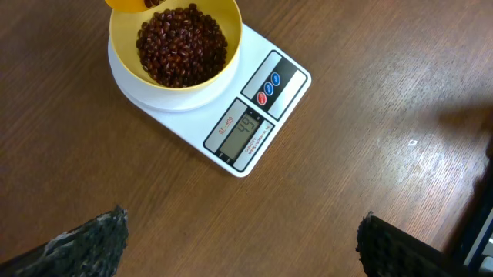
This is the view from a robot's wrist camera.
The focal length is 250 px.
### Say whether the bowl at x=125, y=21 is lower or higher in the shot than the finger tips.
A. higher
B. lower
A

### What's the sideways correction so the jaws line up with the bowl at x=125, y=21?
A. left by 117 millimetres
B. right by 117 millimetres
A

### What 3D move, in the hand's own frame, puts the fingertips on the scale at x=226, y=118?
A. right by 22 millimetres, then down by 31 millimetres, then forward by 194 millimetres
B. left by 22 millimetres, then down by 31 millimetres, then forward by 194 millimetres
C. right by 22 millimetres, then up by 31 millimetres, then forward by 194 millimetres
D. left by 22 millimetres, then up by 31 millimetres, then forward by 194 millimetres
B

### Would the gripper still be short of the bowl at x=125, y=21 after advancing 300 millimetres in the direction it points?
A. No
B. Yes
A

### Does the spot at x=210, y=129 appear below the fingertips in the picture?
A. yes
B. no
B

